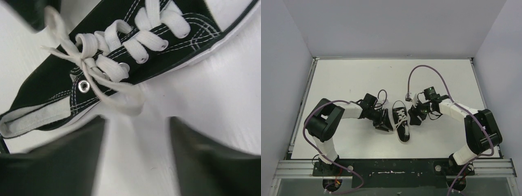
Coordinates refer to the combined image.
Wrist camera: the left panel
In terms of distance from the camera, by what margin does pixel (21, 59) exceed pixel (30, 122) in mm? 56 mm
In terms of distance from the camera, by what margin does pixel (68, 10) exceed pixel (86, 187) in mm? 85 mm
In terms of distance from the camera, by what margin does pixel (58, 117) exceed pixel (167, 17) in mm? 46 mm
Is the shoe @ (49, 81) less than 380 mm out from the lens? yes
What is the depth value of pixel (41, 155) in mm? 66 mm
